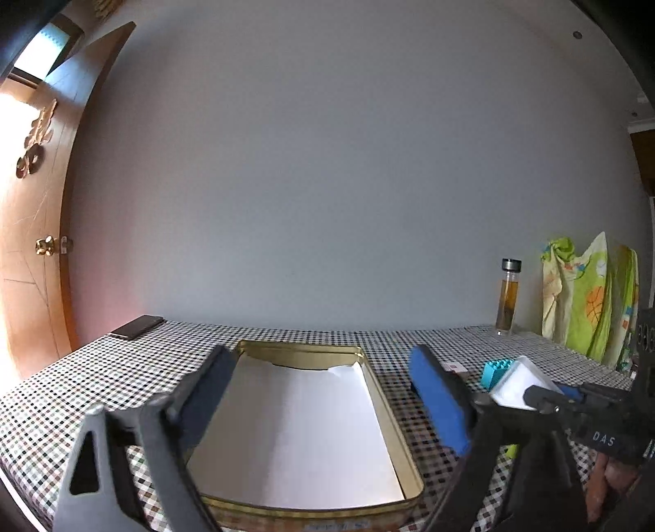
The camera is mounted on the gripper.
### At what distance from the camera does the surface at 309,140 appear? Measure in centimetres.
Maybe 56 centimetres.

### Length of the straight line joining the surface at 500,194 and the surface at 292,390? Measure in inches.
Somewhere around 31 inches.

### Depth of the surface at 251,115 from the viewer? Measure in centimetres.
The depth is 54 centimetres.

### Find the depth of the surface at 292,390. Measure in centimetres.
I'd say 32 centimetres.

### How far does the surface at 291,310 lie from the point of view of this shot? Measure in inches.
About 24 inches.

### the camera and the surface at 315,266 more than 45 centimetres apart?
Yep

